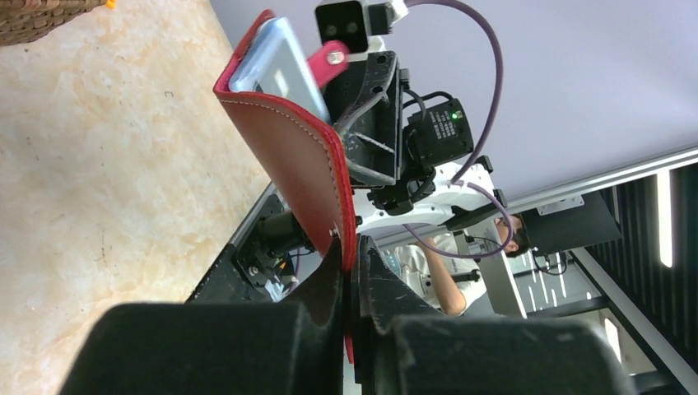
est. distance the point at (635, 360) to the point at (607, 94) (inches): 178.2
measured depth of the point at (609, 313) (inches): 163.4
d(the point at (609, 313), the point at (244, 175)) (inches): 196.3
lens-to-point at (651, 221) distance (inches): 133.4
the point at (657, 164) distance to camera (inches): 30.1
